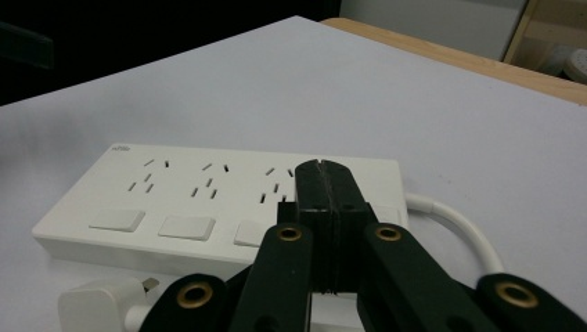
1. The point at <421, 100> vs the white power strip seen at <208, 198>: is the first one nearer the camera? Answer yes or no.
No.
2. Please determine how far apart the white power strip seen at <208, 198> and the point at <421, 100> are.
Approximately 22.5 cm.
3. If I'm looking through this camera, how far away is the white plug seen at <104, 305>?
Approximately 12.5 cm.
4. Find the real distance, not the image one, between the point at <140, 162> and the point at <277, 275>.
Approximately 18.6 cm.
